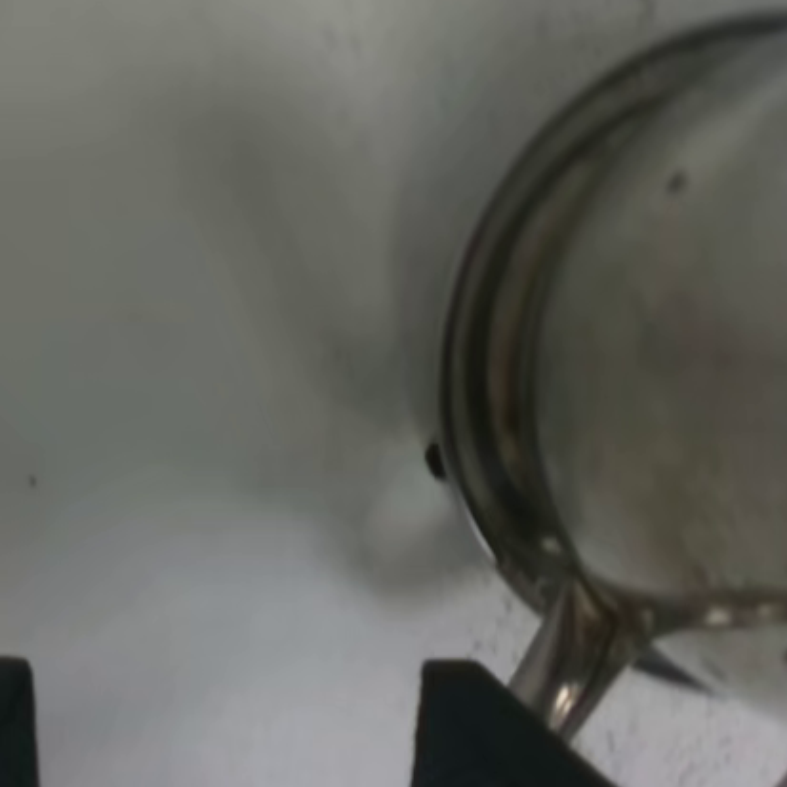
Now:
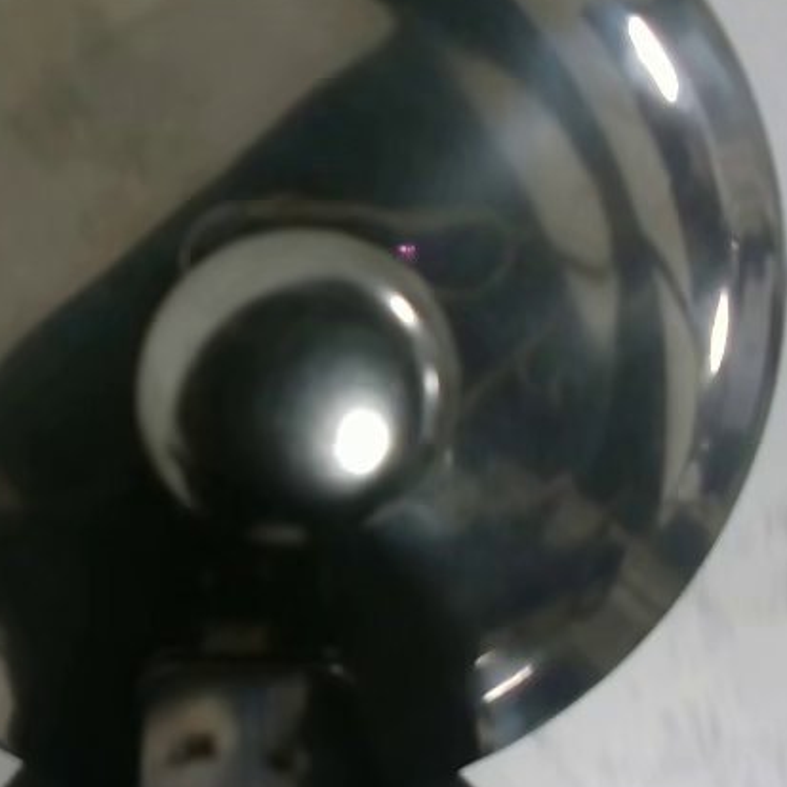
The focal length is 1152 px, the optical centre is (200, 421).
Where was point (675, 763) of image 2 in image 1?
out of view
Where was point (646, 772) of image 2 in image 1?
out of view
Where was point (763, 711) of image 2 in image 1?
out of view
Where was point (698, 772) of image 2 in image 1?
out of view
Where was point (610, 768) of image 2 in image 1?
out of view
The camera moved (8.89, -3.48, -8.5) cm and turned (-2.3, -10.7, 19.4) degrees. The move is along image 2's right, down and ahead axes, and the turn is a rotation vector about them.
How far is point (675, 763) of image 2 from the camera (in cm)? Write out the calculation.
In image 1: out of view, so can't triangulate
Depth by eye ≈ 24.7 cm
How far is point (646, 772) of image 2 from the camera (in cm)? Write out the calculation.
In image 1: out of view, so can't triangulate
Depth by eye ≈ 24.8 cm
